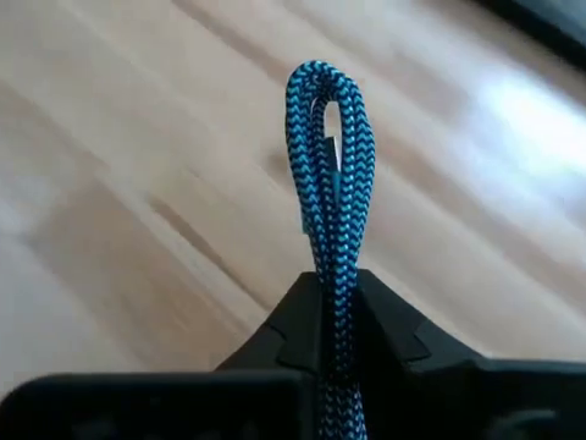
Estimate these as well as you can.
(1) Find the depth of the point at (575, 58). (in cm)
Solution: 25.2 centimetres
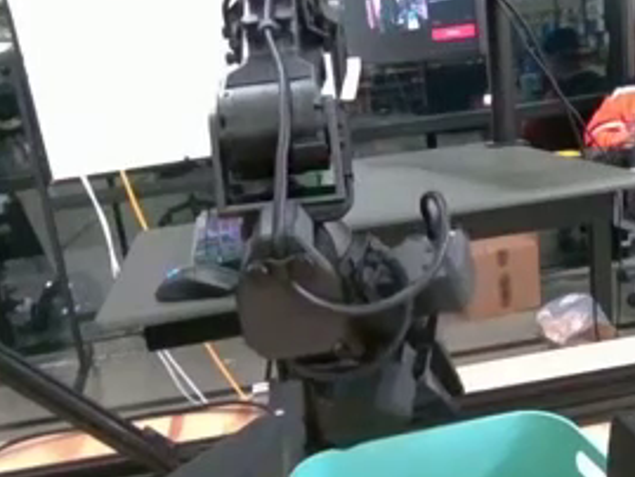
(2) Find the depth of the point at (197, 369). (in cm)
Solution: 301.8 centimetres
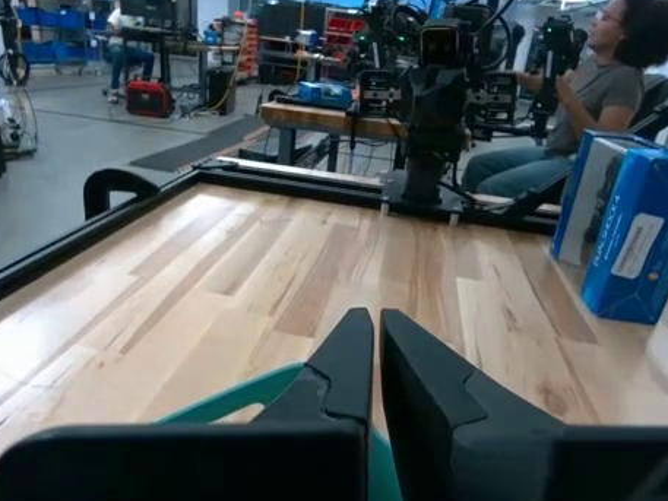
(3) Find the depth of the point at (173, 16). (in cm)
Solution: 493.0 centimetres
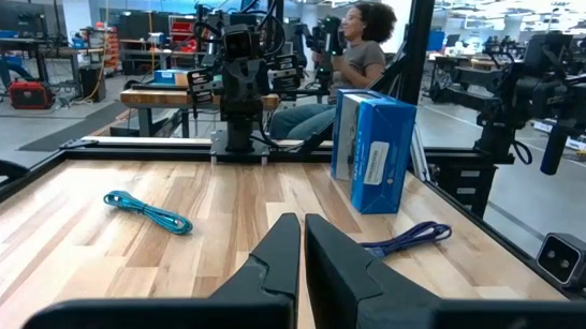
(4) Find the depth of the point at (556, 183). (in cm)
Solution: 315.8 centimetres
